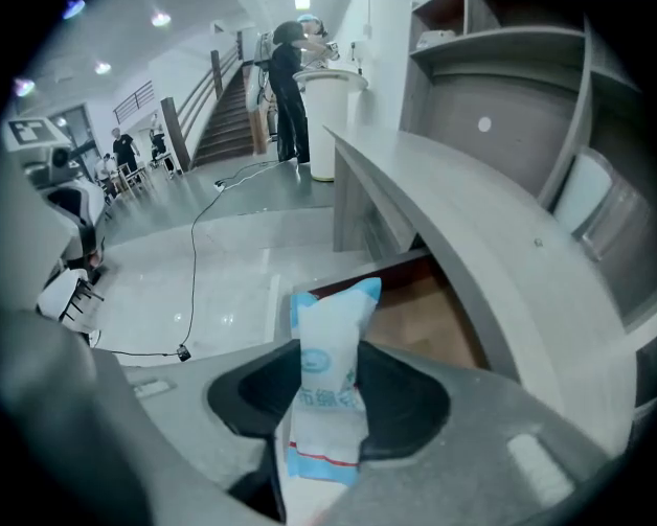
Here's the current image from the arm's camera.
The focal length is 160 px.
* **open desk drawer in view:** True
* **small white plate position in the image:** Small white plate not found
